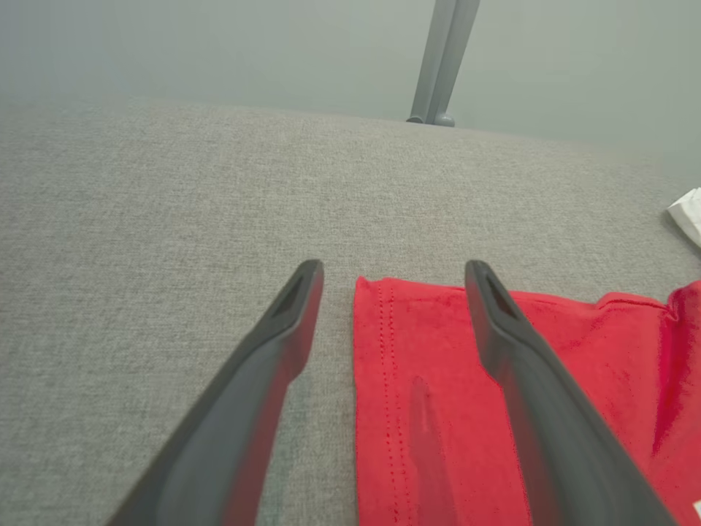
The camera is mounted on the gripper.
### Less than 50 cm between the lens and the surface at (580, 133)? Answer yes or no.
No

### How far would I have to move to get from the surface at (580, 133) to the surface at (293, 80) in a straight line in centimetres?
About 56.9 cm

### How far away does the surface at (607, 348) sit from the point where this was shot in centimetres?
About 15.7 cm

